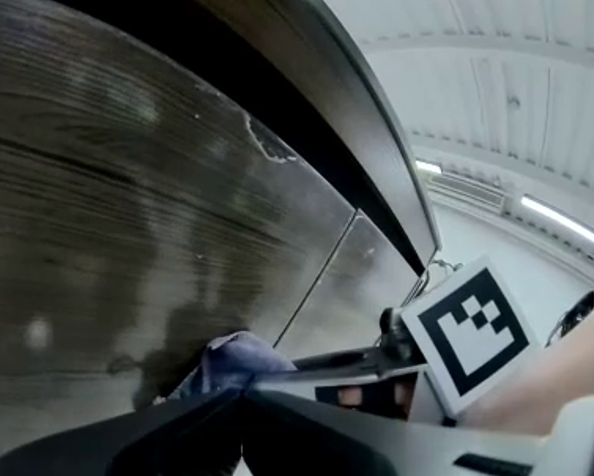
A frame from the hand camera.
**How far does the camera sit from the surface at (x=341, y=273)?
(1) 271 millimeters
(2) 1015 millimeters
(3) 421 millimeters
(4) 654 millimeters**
1

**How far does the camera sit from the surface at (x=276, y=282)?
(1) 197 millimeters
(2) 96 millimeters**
1

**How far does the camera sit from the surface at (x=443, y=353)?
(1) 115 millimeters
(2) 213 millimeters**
1

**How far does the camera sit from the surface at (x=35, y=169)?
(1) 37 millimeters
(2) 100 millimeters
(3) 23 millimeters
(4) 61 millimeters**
4

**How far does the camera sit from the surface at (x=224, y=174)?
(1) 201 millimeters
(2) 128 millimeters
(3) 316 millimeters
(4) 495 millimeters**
2

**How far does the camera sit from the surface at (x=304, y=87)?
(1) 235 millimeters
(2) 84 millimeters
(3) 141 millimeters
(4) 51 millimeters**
3

